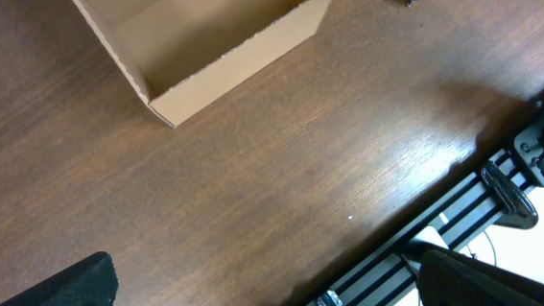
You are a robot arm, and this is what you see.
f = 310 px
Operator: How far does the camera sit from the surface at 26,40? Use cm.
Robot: roughly 33.1 centimetres
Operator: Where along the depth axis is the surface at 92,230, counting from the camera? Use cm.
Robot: roughly 32.4 centimetres
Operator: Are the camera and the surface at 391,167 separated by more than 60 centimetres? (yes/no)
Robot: no
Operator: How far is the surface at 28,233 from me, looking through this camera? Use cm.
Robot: roughly 31.8 centimetres
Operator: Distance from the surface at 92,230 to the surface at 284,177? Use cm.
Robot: roughly 21.1 centimetres
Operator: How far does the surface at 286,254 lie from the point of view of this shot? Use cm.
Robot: roughly 34.2 centimetres
